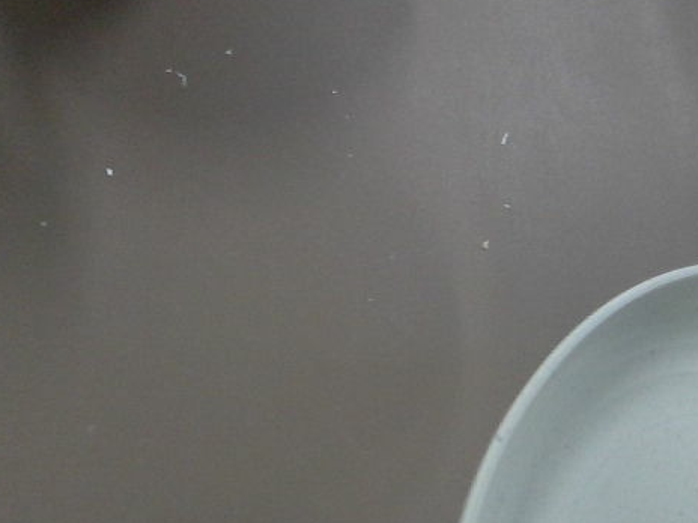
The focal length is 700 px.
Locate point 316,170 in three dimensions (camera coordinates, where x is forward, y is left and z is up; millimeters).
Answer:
(275, 12, 35)

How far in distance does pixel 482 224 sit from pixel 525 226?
0.87 inches

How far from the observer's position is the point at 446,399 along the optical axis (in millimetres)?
273

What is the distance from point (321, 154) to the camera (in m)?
0.277

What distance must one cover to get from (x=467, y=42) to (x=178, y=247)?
0.522ft

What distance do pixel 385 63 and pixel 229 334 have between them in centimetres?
13.1

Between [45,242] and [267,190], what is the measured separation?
0.077 meters

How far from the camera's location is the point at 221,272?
0.832ft

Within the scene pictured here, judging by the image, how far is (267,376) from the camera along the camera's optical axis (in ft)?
0.825

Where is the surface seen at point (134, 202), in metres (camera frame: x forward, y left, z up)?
(0.247, 0.073, 0.020)

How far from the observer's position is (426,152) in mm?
295

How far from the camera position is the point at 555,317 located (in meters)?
0.299

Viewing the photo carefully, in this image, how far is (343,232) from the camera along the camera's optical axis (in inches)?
10.77

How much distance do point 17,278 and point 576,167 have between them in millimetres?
235

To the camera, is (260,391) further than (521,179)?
No

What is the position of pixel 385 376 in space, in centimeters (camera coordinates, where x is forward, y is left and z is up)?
(26.7, -1.4, -4.4)

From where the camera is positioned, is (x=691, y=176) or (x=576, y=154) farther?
(x=691, y=176)

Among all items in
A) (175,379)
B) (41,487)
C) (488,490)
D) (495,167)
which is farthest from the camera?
(495,167)

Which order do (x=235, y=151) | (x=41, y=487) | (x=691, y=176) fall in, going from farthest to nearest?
(x=691, y=176) > (x=235, y=151) > (x=41, y=487)

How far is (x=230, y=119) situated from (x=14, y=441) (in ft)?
0.431

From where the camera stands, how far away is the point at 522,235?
302mm

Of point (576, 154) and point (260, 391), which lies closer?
point (260, 391)

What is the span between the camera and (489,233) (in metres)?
0.297
